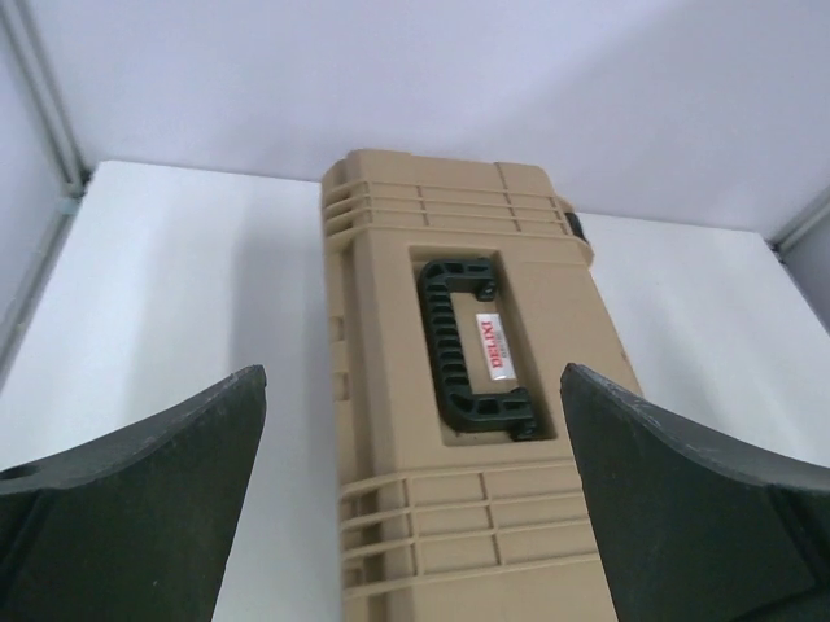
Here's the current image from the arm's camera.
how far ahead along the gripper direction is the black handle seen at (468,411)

Close to 85mm.

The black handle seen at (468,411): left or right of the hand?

Confirmed: right.

